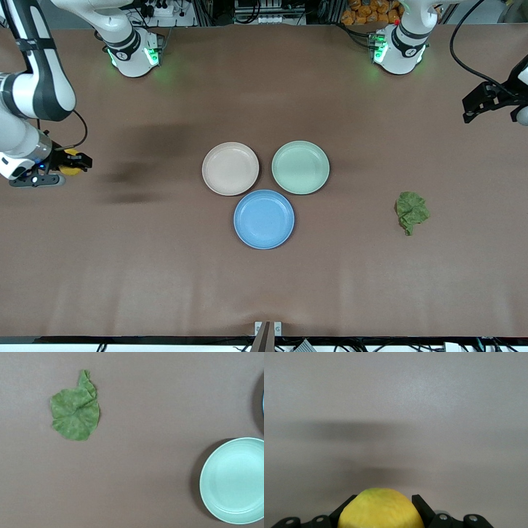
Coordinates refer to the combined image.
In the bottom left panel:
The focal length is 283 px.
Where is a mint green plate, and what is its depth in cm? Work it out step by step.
Pixel: (243, 481)
Opposite edges: (243, 438), (243, 524)
Size in pixels = 524 - 438 = 86 px
True size ~ 19.5 cm
Depth = focal length * true size / size in pixels = 283 * 19.5 / 86 = 64.2 cm
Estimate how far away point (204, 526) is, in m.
0.657
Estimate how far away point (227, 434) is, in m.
0.626
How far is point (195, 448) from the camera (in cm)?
62.9
